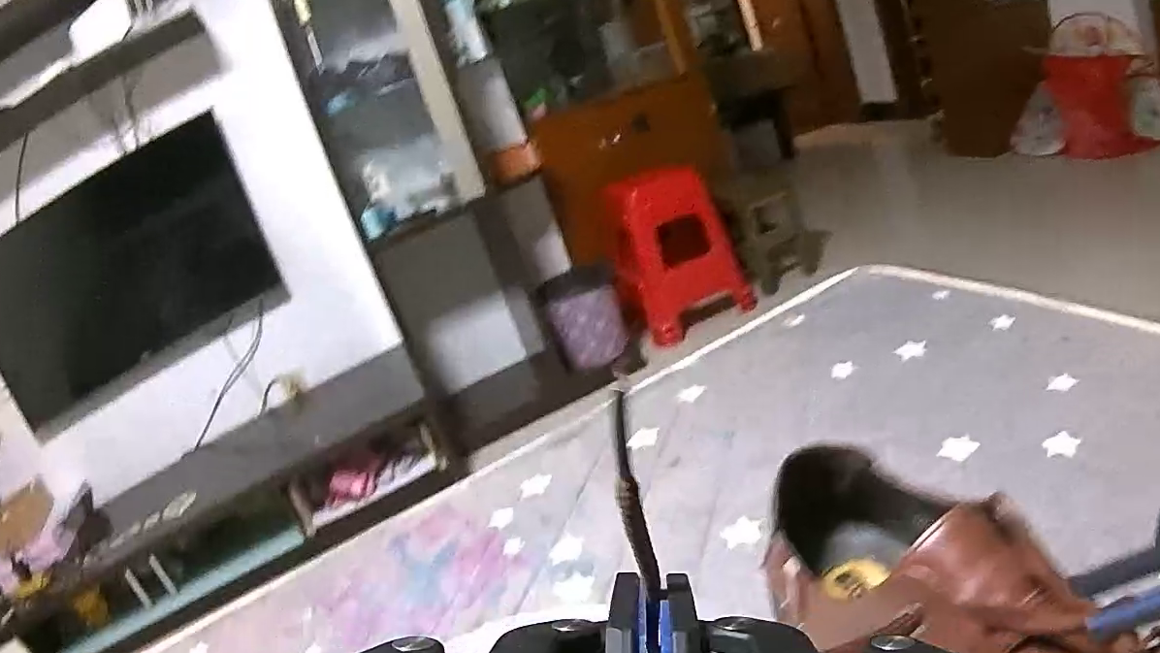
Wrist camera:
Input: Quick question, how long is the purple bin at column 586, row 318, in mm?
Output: 336
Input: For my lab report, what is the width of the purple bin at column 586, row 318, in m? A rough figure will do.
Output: 0.22
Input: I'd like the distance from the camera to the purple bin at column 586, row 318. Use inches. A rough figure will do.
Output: 83
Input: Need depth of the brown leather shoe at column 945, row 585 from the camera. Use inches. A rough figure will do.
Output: 9
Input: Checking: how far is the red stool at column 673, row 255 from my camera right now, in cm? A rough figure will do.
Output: 227
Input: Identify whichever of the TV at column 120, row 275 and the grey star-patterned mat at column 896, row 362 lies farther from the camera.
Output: TV
